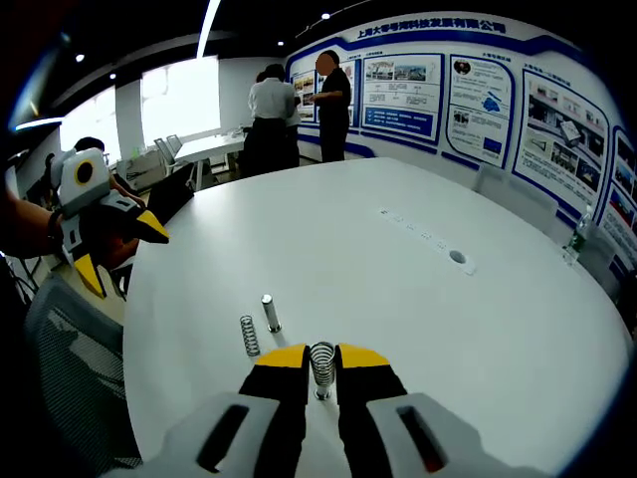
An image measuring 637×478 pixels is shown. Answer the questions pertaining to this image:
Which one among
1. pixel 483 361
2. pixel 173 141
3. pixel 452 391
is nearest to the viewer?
pixel 452 391

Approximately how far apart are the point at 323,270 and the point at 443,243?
270 millimetres

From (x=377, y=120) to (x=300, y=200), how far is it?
7.956 ft

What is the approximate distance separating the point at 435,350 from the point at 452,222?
0.388m

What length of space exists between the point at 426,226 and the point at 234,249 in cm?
42.4

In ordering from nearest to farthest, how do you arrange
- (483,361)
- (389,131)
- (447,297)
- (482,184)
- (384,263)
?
(483,361)
(447,297)
(384,263)
(482,184)
(389,131)

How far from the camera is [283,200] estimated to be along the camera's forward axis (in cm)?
54.7

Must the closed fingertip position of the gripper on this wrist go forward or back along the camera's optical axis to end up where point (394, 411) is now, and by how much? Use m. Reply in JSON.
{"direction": "back", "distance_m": 0.080}

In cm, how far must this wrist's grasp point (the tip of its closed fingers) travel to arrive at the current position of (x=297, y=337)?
12.2

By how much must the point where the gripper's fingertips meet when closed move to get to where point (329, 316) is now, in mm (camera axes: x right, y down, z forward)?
(5, 28, 134)

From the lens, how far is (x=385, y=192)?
0.616 meters

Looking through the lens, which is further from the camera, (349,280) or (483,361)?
(349,280)

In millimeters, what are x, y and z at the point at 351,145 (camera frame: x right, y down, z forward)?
(440, -1517, 2902)

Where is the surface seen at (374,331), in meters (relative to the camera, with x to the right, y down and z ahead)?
(0.064, 0.105, 0.239)

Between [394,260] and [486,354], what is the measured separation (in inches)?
8.78

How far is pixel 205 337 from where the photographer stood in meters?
0.219

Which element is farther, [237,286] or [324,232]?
[324,232]

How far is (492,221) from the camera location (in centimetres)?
51.1

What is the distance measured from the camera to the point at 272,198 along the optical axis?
0.560 meters

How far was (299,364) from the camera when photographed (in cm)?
7.7

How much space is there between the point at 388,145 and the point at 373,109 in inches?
21.73

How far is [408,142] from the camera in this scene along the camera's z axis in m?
2.081

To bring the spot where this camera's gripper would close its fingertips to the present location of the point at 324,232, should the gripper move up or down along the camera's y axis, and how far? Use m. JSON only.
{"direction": "up", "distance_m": 0.089}

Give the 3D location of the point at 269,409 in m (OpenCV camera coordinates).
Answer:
(-0.016, 0.049, 0.047)

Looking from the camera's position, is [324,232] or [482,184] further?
[482,184]

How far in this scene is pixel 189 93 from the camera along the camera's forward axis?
2.706m

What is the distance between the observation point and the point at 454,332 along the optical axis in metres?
0.228
